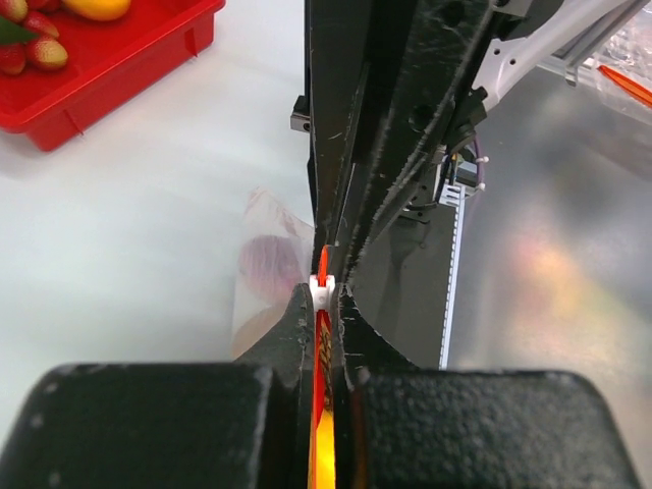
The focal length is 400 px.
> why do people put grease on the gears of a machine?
grease cuts down friction and wear so the gears run smoothly and last longer.
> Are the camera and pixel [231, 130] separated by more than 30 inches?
No
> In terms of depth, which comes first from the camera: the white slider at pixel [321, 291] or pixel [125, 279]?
The white slider at pixel [321, 291]
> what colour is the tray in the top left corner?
the tray is red.
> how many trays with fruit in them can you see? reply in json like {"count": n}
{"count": 1}
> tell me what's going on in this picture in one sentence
a black robot gripper is holding a small white slider on the orange strip of a clear plastic bag, with a red tray of fruit on the white table nearby.
